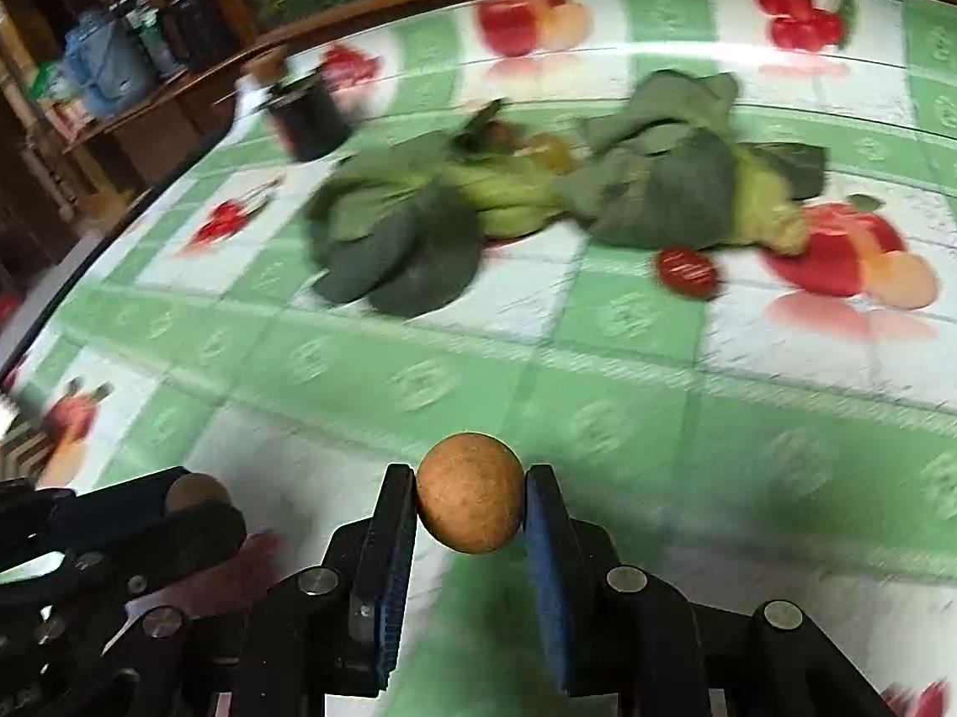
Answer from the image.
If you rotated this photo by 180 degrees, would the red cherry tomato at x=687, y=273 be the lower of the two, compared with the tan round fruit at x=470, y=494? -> yes
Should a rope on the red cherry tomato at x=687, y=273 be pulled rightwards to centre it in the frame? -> no
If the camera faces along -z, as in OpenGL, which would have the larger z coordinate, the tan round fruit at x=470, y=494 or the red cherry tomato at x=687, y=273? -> the tan round fruit
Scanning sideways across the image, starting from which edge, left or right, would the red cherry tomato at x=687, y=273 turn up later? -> left
